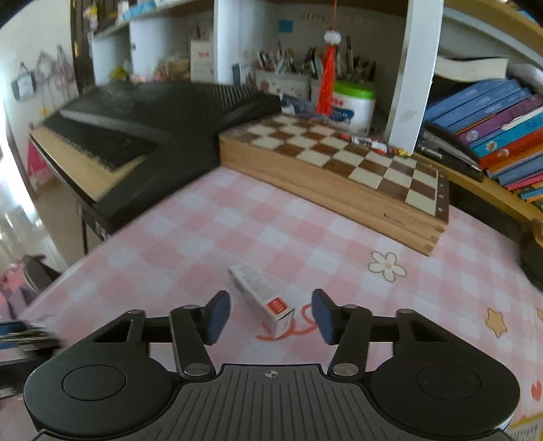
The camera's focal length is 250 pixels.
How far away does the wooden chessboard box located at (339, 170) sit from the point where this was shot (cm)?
25.2 centimeters.
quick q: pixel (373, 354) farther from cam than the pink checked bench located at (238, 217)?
No.
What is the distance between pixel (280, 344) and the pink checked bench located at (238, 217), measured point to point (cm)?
13.9 centimeters.
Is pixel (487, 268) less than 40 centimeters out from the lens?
Yes.
